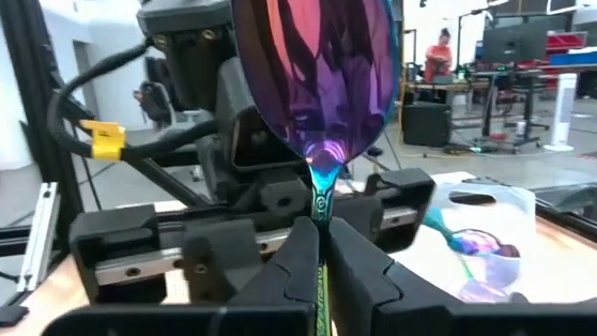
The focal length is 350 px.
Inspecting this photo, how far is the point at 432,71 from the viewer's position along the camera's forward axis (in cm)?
467.0

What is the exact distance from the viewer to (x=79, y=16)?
4.51 m

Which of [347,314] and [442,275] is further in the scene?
[442,275]

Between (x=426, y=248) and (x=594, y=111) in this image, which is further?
(x=594, y=111)

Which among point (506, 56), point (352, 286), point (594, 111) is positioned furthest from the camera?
point (594, 111)

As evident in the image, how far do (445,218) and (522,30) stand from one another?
14.175 ft

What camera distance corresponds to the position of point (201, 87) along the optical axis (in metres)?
0.20

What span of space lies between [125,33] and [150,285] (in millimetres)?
5479

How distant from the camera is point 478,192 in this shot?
0.46 m

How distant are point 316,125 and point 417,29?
17.742 feet

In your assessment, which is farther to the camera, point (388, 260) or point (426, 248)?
point (426, 248)

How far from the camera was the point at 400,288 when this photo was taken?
0.06m

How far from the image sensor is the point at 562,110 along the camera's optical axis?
3887 millimetres

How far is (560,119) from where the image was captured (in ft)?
12.82

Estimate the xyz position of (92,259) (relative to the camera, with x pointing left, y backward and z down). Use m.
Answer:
(0.084, -0.139, 0.038)

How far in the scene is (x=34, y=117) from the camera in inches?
18.10

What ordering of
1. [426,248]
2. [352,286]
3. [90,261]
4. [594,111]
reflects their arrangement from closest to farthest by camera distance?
[352,286]
[90,261]
[426,248]
[594,111]

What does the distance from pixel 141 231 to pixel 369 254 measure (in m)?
0.10

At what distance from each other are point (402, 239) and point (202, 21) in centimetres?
17.0

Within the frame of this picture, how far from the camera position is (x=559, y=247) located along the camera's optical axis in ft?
1.48

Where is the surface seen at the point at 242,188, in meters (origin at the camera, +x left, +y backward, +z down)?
(0.029, -0.177, 0.011)

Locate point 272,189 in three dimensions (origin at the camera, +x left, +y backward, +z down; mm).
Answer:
(13, -167, 11)

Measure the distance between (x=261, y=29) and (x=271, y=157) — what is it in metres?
0.10
